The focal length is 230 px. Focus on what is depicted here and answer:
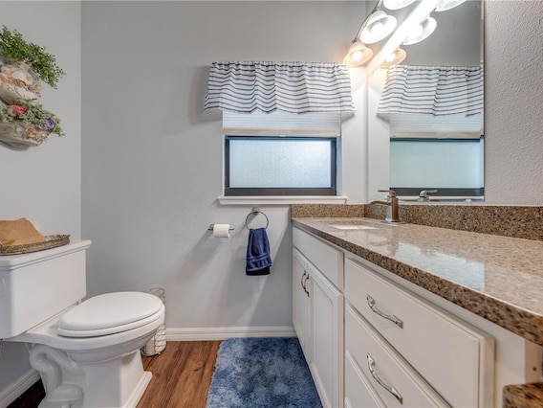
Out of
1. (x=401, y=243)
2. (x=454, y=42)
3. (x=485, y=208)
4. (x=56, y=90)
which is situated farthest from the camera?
(x=56, y=90)

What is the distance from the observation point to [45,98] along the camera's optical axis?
124 cm

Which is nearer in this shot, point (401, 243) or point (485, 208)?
point (401, 243)

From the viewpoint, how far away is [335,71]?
61.9 inches

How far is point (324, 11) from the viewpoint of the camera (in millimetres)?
1612

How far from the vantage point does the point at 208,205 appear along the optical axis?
1.56 metres

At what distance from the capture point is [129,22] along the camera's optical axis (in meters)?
1.51

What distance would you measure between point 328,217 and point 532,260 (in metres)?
1.11

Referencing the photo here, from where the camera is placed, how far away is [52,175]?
50.0 inches

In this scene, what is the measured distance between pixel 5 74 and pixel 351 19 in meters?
2.03

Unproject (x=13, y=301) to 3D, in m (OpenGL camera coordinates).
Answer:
(-1.06, -0.40, -0.86)

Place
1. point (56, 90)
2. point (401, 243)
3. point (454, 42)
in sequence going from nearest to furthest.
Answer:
point (401, 243) → point (454, 42) → point (56, 90)

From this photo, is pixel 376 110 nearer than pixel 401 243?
No

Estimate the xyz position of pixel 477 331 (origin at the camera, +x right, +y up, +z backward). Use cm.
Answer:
(31, -19, -36)

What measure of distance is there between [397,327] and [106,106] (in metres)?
1.96

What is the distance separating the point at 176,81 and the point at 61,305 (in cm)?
148

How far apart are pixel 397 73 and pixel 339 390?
1.68m

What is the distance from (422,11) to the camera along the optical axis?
4.08 feet

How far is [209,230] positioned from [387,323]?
1.24 meters

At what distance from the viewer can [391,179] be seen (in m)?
1.54

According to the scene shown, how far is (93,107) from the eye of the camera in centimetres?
149

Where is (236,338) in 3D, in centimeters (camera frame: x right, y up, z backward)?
(-25, -93, -155)

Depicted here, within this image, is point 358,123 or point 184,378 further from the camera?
point 358,123
